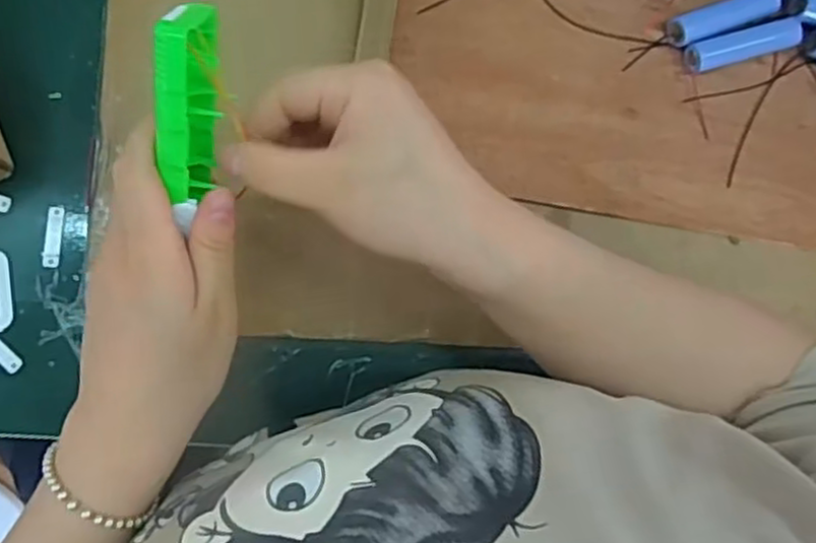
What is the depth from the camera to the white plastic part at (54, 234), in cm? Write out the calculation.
Edges: (57, 206), (49, 269)
Actual span across the view ≈ 4.0 cm
Span in pixels = √((57 − 49)² + (269 − 206)²) = 64 px
Focal length ≈ 730 px
Distance = focal length × actual span ÷ span in pixels = 730 × 4.0 ÷ 64 = 45.6 cm
